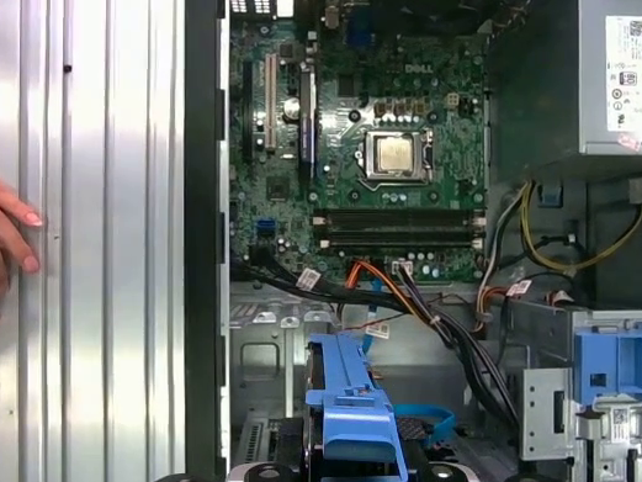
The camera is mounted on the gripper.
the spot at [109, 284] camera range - 0.462 meters
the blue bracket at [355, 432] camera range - 0.119 meters
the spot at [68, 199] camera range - 0.463 meters
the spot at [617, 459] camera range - 0.323 meters
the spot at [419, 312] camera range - 0.408 meters
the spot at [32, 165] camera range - 0.460 meters
